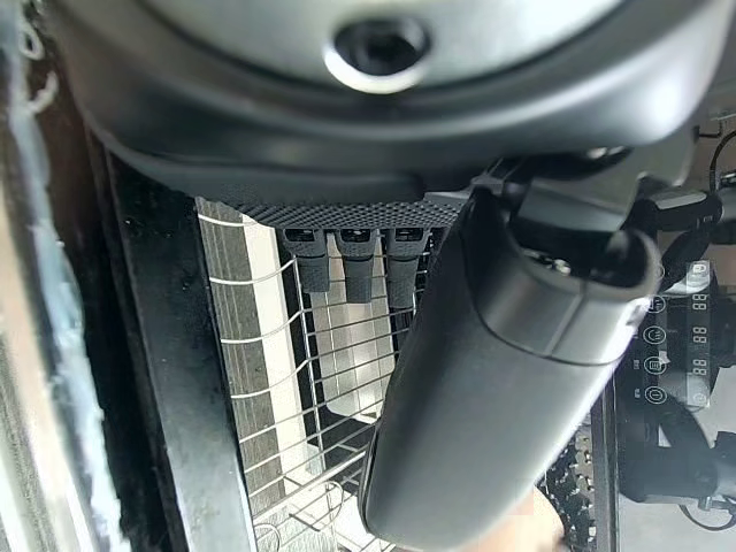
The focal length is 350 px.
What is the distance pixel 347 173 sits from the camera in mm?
60

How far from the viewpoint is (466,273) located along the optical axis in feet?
0.211

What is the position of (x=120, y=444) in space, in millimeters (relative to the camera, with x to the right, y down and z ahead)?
(-80, 47, 104)

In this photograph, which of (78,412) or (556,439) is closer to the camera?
(556,439)

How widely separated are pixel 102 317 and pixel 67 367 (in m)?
0.015

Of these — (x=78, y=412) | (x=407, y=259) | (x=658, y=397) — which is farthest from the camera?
(x=658, y=397)

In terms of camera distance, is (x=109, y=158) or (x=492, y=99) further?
(x=109, y=158)

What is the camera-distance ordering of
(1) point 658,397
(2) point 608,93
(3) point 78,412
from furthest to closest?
(1) point 658,397 → (3) point 78,412 → (2) point 608,93

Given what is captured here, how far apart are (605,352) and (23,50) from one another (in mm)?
142

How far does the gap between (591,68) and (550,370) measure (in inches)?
1.89

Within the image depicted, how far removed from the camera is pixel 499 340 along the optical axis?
64 mm

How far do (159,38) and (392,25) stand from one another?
0.030 metres

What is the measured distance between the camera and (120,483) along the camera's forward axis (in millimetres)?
100

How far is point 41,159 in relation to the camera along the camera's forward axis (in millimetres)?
85

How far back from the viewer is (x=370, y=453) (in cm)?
9.3

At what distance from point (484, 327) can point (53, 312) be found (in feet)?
0.350

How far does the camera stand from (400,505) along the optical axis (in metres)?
0.084

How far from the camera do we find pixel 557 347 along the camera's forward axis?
61 millimetres

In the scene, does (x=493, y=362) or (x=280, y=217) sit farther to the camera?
(x=280, y=217)

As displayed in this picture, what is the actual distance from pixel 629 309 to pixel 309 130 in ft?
0.193

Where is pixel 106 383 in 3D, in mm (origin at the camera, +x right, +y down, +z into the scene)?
(-77, 26, 96)

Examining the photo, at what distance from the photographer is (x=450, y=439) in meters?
0.077

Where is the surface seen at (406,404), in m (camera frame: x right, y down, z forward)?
(0.005, 0.026, 0.080)
